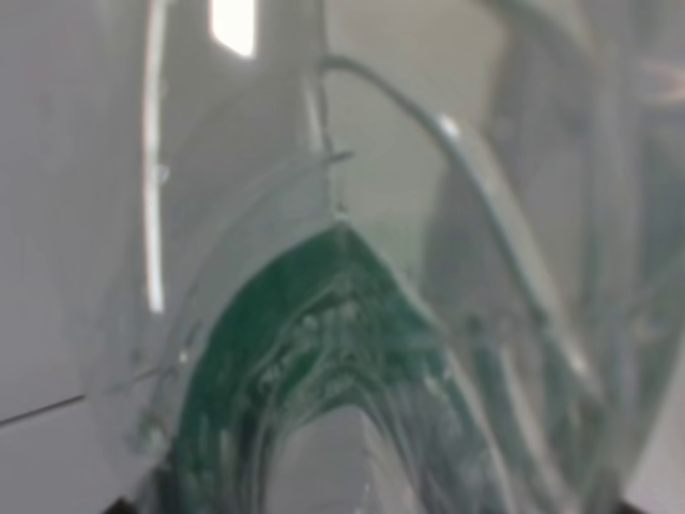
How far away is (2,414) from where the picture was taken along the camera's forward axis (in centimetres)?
31.4

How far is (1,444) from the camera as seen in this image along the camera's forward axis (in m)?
0.32
